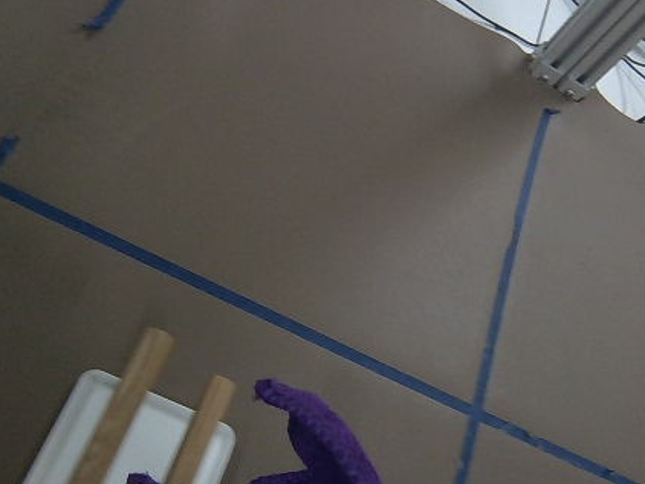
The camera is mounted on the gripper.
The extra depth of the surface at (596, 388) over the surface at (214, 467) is 4.9in.
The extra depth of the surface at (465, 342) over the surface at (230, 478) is 3.9in.
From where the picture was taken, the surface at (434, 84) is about 27.4in away.
